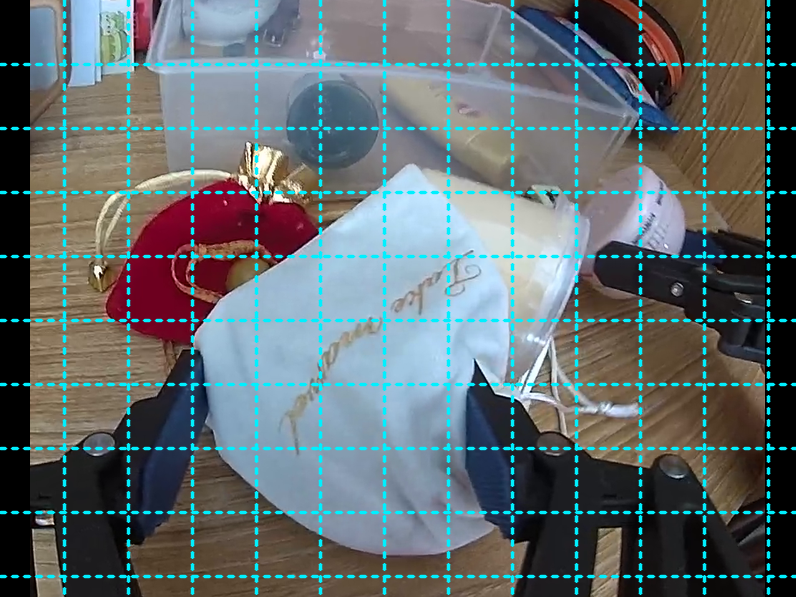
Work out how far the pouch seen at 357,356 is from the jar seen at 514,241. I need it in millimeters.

64 mm

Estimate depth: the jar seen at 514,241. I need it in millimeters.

135 mm

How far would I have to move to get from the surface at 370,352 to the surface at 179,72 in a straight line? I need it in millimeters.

112 mm

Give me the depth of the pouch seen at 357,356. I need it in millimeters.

104 mm

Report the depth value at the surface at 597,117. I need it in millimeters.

212 mm

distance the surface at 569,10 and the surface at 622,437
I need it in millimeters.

491 mm

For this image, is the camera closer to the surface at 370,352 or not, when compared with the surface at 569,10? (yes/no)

Yes

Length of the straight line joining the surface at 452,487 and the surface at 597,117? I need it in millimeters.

206 mm

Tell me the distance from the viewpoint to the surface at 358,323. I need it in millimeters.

109 mm

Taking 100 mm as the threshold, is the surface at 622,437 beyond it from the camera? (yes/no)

Yes

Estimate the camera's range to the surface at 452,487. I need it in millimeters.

102 mm

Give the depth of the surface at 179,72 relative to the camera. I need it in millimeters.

121 mm

